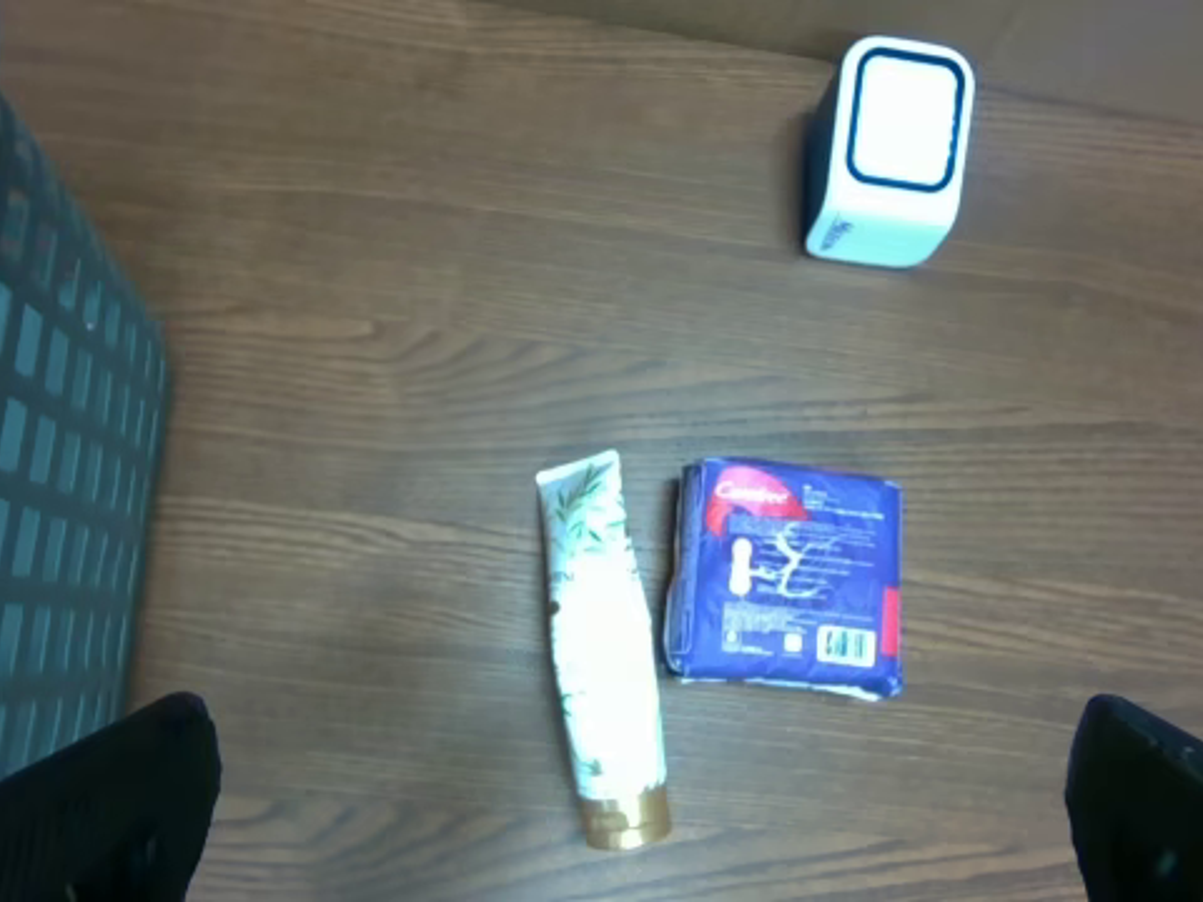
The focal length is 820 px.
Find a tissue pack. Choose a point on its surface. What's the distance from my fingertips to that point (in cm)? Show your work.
Where the fingertips would meet: at (624, 741), depth ~ 9.5 cm
Tissue pack: at (785, 580), depth ~ 45.2 cm
Forward = object depth - fingertip depth = 45.2 - 9.5 = 35.7 cm
Right of the fingertips ~ 8.6 cm
Down from the fingertips ~ 3.7 cm
Total distance = sqrt(forward**2 + right**2 + down**2) = sqrt(35.7**2 + 8.6**2 + 3.7**2) = 36.9 cm
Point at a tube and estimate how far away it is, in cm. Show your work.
Position in the image: (602, 630)
Opposite edges: (581, 462), (626, 848)
Span in the image = sqrt((626 - 581)**2 + (848 - 462)**2) = 389 px
True span ~ 20.9 cm
Distance = focal length * true span / span in the image = 820 * 20.9 / 389 = 44.1 cm
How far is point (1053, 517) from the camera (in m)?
0.551
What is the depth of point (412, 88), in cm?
55.1
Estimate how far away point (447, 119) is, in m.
0.550
